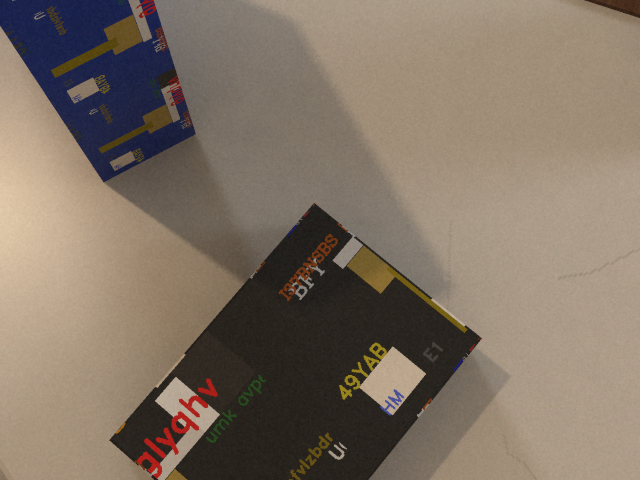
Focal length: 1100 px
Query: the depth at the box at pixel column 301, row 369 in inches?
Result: 12.4
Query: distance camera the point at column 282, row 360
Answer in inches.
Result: 12.4
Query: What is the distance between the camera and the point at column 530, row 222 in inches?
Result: 13.8
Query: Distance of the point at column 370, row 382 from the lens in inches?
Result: 12.3
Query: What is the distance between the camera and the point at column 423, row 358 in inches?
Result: 12.4
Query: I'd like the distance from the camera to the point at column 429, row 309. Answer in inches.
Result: 12.5
